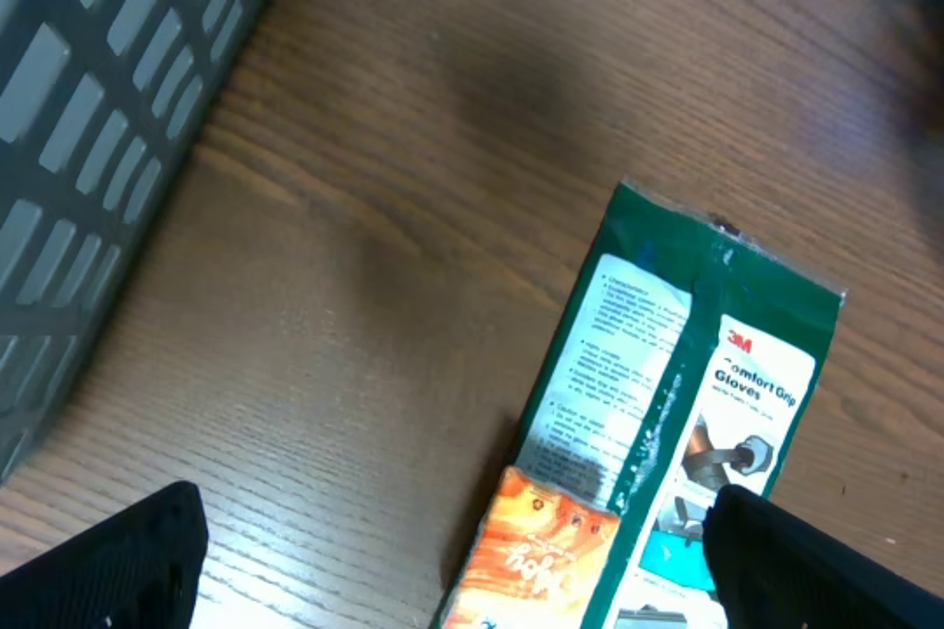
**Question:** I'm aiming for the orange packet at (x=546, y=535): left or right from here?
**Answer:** right

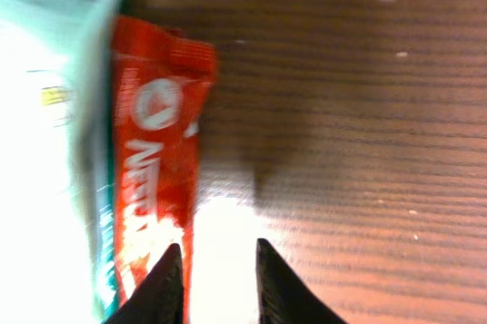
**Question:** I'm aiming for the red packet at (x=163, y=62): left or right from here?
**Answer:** left

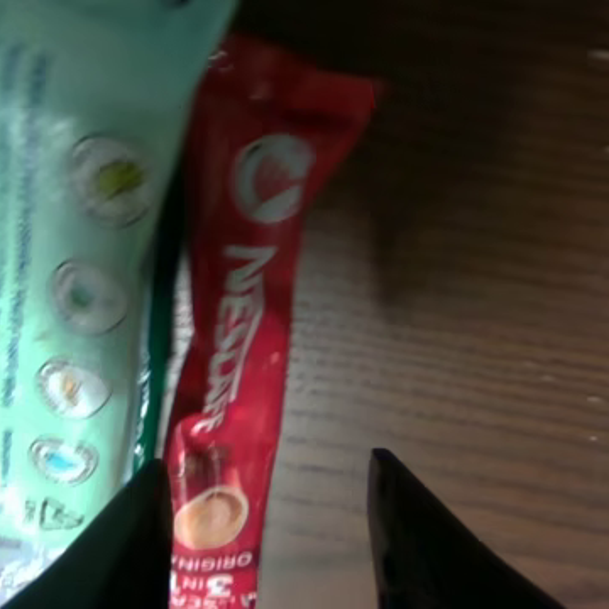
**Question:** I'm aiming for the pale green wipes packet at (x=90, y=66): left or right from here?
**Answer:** left

